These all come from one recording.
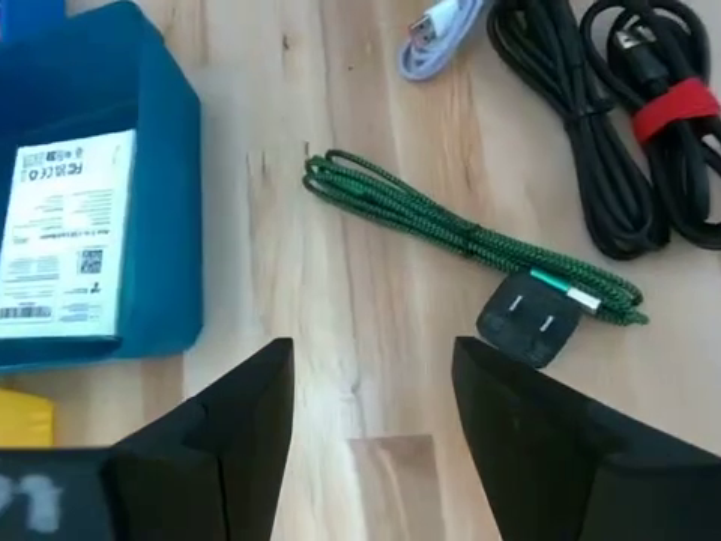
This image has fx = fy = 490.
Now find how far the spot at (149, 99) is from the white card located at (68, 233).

8.8 cm.

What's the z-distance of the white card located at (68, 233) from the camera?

25.7 cm.

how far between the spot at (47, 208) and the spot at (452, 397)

24.2 cm.

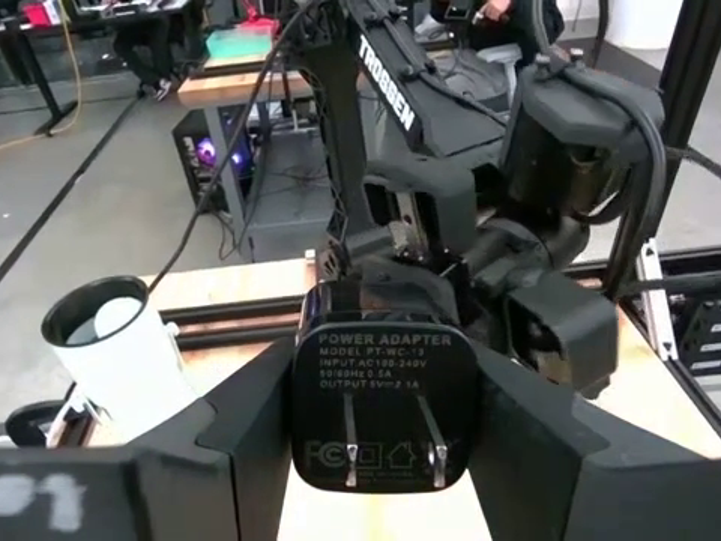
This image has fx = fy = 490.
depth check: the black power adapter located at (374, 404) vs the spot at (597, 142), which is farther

The spot at (597, 142).

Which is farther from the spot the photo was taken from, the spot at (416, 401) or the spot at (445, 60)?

The spot at (445, 60).

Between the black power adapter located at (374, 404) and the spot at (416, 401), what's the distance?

0.7 cm.

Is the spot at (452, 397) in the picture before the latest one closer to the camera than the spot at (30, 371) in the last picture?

Yes.

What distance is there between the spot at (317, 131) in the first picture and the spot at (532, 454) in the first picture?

23.5 cm.

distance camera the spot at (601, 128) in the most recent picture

24.3 cm.

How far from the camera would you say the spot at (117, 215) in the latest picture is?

269.5 cm.

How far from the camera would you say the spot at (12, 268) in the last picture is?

236.2 cm.

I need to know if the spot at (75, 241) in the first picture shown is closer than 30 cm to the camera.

Yes.

